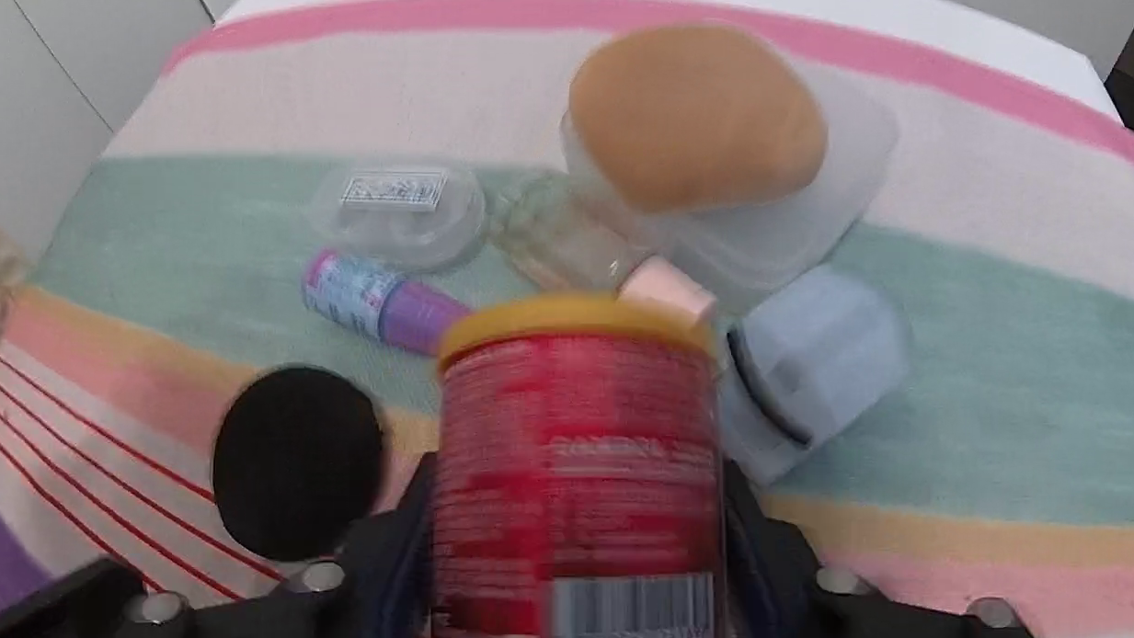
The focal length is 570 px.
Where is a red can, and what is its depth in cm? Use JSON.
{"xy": [577, 530], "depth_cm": 7.8}
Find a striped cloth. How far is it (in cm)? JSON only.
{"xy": [1047, 464], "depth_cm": 11.5}
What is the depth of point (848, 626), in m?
0.07
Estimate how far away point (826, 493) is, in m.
0.12
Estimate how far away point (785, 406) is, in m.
0.12
